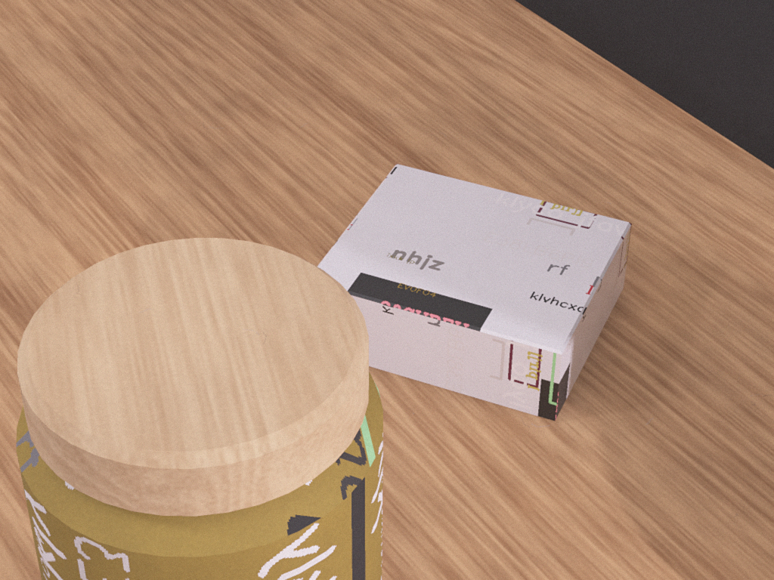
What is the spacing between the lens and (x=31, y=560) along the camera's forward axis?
17.08 inches

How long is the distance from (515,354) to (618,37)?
442 mm

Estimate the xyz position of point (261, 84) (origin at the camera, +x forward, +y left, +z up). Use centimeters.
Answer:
(63.1, 5.1, 8.3)

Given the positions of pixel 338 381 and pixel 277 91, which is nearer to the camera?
pixel 338 381

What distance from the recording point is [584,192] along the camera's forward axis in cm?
57.4

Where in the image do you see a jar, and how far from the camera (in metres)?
(201, 421), 0.257 metres

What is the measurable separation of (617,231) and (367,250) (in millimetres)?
82

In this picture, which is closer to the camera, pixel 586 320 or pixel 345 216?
pixel 586 320

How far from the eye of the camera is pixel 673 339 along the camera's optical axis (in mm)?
510

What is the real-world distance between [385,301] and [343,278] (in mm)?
17

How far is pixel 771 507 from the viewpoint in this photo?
45.2 centimetres

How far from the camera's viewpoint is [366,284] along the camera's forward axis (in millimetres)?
485

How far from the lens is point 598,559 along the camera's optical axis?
1.429ft

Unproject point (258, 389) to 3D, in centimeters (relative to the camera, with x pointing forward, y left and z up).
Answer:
(26.4, 2.2, -1.7)

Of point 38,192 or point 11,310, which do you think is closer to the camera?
point 11,310

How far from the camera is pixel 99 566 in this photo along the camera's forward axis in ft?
0.88

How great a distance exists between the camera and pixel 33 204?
0.57 meters

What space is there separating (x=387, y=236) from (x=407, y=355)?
0.137 ft
